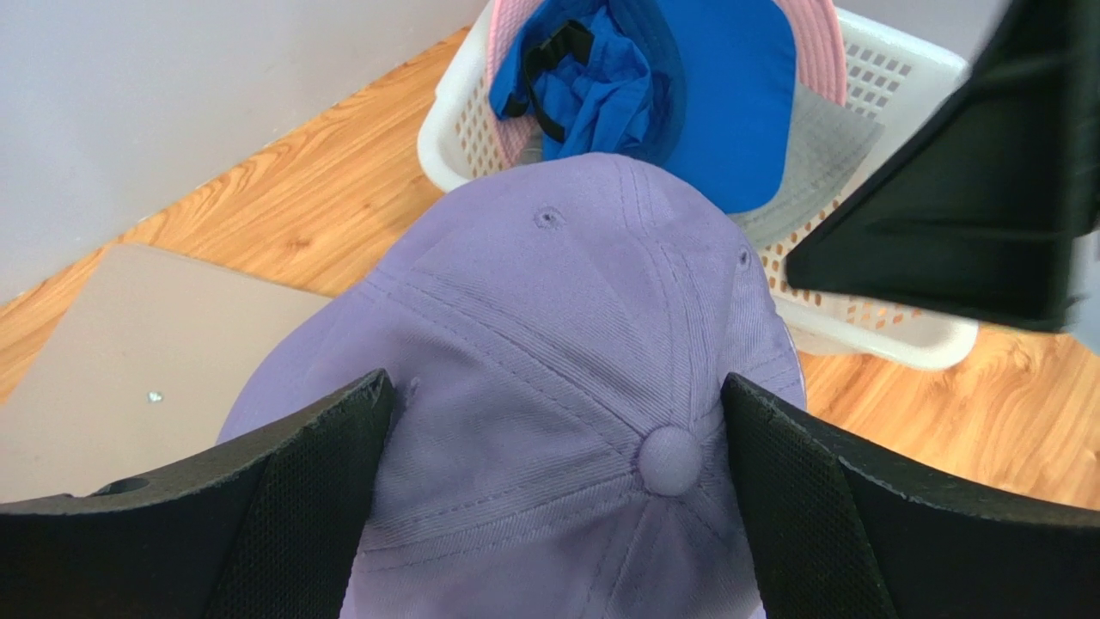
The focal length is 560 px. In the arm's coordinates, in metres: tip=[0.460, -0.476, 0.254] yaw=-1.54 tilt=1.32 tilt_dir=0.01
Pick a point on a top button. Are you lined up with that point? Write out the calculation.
Top button: at (669, 460)
Going straight down, the gripper lands at: (555, 385)
Error right in the image ≈ 0.025 m
Error up in the image ≈ -0.022 m
Image right, in the arm's axes = (cos(yaw), sin(yaw)) = (cos(-1.54), sin(-1.54)) = (0.031, -1.000)
Image up, in the arm's axes = (-sin(yaw), cos(yaw)) = (1.000, 0.031)
Move = error right * image right + error up * image up = 0.025 * (0.031, -1.000) + (-0.022) * (1.000, 0.031) = (-0.021, -0.026) m
Target = tip + move = (0.460, -0.476) + (-0.021, -0.026) = (0.439, -0.502) m
Length of the move = sqrt((-0.021)^2 + (-0.026)^2) = 0.033 m
Lined up (within 0.02 m)? 0.033 >= 0.02, so no
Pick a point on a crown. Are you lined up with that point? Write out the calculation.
Crown: at (556, 322)
Going straight down, the gripper lands at: (555, 385)
Error right in the image ≈ -0.002 m
Error up in the image ≈ 0.009 m
Image right, in the arm's axes = (cos(yaw), sin(yaw)) = (cos(-1.54), sin(-1.54)) = (0.031, -1.000)
Image up, in the arm's axes = (-sin(yaw), cos(yaw)) = (1.000, 0.031)
Move = error right * image right + error up * image up = -0.002 * (0.031, -1.000) + 0.009 * (1.000, 0.031) = (0.009, 0.002) m
Target = tip + move = (0.460, -0.476) + (0.009, 0.002) = (0.469, -0.474) m
Length of the move = sqrt(0.009^2 + 0.002^2) = 0.009 m
Lined up (within 0.02 m)? 0.009 < 0.02, so yes
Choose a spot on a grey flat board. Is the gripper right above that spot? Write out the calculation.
Grey flat board: at (129, 360)
Going straight down, the gripper lands at: (555, 385)
Error right in the image ≈ -0.262 m
Error up in the image ≈ 0.078 m
Image right, in the arm's axes = (cos(yaw), sin(yaw)) = (cos(-1.54), sin(-1.54)) = (0.031, -1.000)
Image up, in the arm's axes = (-sin(yaw), cos(yaw)) = (1.000, 0.031)
Move = error right * image right + error up * image up = -0.262 * (0.031, -1.000) + 0.078 * (1.000, 0.031) = (0.070, 0.264) m
Target = tip + move = (0.460, -0.476) + (0.070, 0.264) = (0.530, -0.212) m
Length of the move = sqrt(0.070^2 + 0.264^2) = 0.273 m
Lined up (within 0.02 m)? 0.273 >= 0.02, so no
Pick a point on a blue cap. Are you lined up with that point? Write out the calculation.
Blue cap: at (671, 78)
Going straight down, the gripper lands at: (555, 385)
Error right in the image ≈ 0.093 m
Error up in the image ≈ 0.286 m
Image right, in the arm's axes = (cos(yaw), sin(yaw)) = (cos(-1.54), sin(-1.54)) = (0.031, -1.000)
Image up, in the arm's axes = (-sin(yaw), cos(yaw)) = (1.000, 0.031)
Move = error right * image right + error up * image up = 0.093 * (0.031, -1.000) + 0.286 * (1.000, 0.031) = (0.289, -0.084) m
Target = tip + move = (0.460, -0.476) + (0.289, -0.084) = (0.749, -0.560) m
Length of the move = sqrt(0.289^2 + (-0.084)^2) = 0.301 m
Lined up (within 0.02 m)? 0.301 >= 0.02, so no
